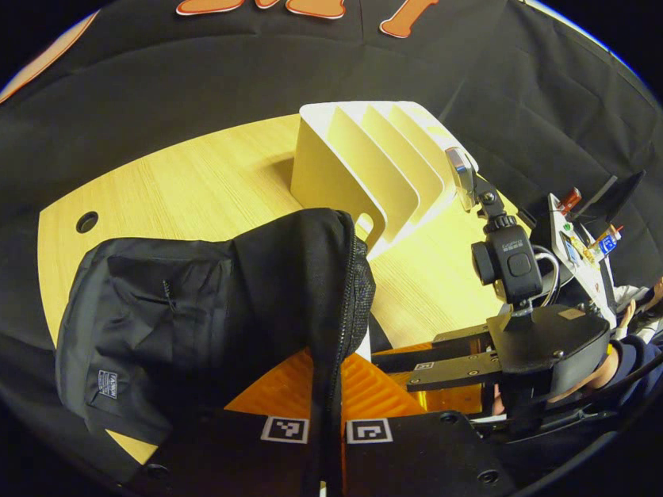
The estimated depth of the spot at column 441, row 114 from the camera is 986 mm.
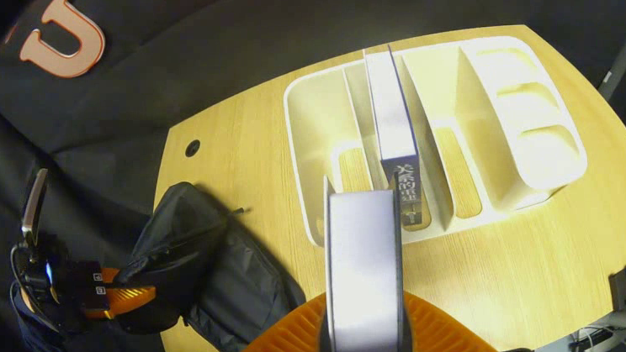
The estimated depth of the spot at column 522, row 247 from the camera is 285 mm.
